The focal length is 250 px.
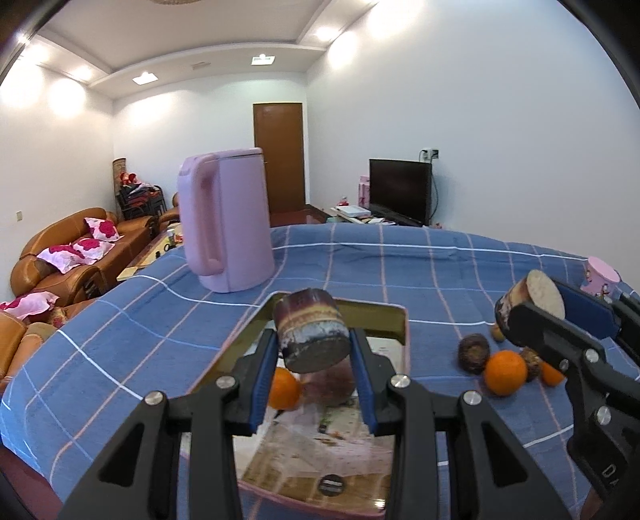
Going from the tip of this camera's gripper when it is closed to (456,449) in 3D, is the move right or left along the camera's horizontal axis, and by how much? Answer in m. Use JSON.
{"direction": "right", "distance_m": 0.045}

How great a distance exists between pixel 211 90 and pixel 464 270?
14.943 ft

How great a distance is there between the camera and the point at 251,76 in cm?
314.6

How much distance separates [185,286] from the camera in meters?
0.369

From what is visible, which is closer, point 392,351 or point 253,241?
point 392,351

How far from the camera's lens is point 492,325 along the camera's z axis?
258 millimetres

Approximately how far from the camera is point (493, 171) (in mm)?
1034

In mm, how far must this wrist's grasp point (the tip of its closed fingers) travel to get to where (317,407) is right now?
96

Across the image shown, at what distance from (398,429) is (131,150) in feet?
15.691

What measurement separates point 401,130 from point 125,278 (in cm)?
232.7

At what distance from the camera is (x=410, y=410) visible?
0.062 m

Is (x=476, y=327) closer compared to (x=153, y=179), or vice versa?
(x=476, y=327)

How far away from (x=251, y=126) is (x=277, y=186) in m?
1.201

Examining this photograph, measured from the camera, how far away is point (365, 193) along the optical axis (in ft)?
7.497

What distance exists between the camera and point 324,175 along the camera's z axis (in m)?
3.523

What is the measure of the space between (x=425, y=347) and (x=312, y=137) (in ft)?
13.794

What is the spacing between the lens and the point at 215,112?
10.594ft

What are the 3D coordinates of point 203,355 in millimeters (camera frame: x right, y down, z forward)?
(-121, 90, 241)

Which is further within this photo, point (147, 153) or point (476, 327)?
point (147, 153)

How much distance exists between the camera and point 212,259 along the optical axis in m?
0.332

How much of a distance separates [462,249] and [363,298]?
8.77 inches

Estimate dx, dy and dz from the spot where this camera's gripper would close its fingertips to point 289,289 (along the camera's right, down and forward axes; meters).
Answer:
(-0.035, -0.011, 0.240)

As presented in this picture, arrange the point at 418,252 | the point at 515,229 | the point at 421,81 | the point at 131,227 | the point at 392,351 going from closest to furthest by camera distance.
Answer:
the point at 392,351
the point at 418,252
the point at 515,229
the point at 421,81
the point at 131,227

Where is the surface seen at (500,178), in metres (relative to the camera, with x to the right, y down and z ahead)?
(1.054, -0.536, 0.996)

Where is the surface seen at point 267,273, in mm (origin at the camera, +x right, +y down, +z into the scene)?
(-77, 0, 403)

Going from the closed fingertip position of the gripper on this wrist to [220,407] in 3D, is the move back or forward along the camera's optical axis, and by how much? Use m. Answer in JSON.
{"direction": "back", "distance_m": 0.066}

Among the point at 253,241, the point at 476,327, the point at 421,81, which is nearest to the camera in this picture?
the point at 476,327
